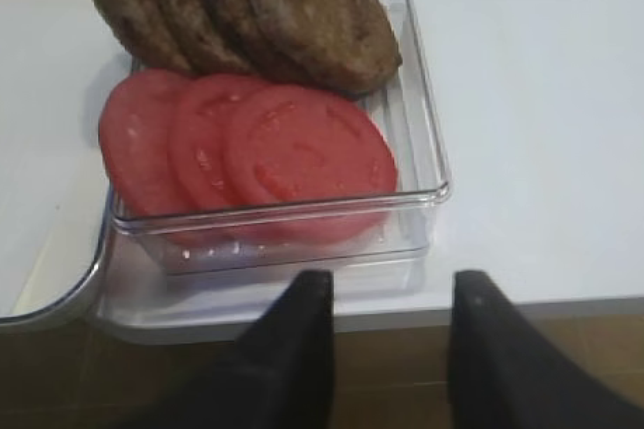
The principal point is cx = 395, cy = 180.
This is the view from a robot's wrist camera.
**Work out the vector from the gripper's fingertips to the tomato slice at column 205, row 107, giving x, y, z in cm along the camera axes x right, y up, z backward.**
[-8.3, 5.8, -18.0]

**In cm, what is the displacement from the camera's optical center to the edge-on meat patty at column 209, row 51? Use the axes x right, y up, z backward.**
[-8.5, 6.0, -31.5]

